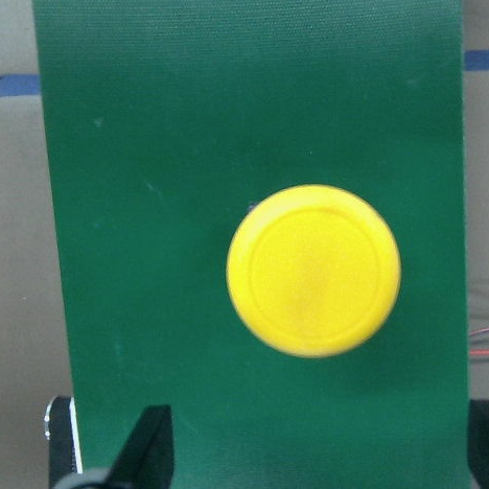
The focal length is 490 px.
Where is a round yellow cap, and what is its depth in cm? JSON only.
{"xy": [312, 271], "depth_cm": 14.2}
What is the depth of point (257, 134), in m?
0.172
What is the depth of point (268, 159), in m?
0.173
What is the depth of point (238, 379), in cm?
18.2
